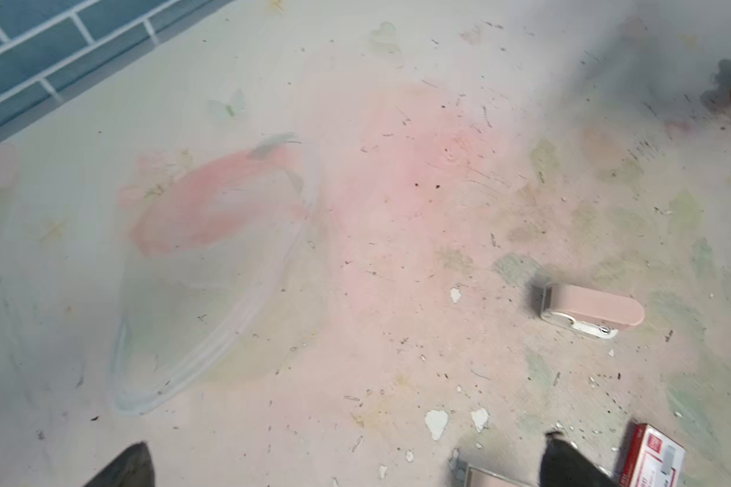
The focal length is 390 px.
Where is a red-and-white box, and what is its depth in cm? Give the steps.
Position in the image: (653, 466)
Endpoints: (626, 462), (679, 479)
Span in the image = sqrt((679 - 626)^2 + (479 - 462)^2) = 56 px
Physical span ≈ 4.2 cm
Depth = focal length * physical span / span in the image = 390 * 4.2 / 56 = 29.2 cm
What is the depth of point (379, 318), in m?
0.343
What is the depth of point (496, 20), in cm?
47.0
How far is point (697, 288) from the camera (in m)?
0.360
